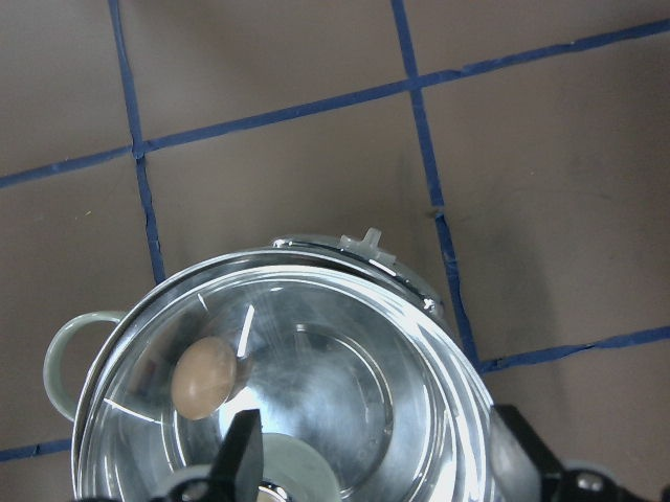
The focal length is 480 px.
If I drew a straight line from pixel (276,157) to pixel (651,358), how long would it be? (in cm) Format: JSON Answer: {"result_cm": 33.8}
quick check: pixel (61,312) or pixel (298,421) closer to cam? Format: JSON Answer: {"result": "pixel (298,421)"}
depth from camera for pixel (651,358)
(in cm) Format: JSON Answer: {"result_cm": 37.4}
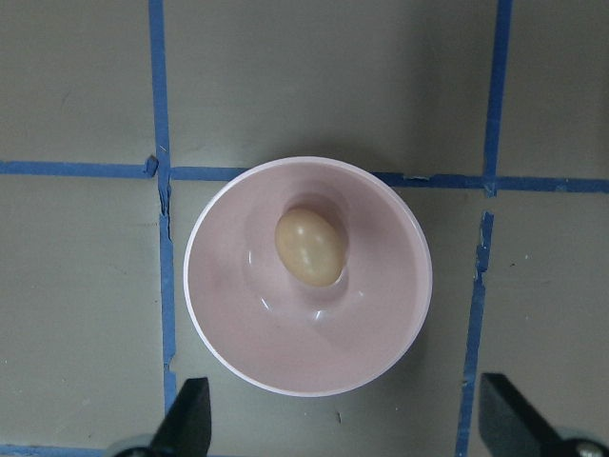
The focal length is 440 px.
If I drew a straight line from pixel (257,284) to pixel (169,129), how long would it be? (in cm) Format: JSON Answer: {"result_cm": 12.7}
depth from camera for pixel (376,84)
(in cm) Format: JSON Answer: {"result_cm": 30.4}
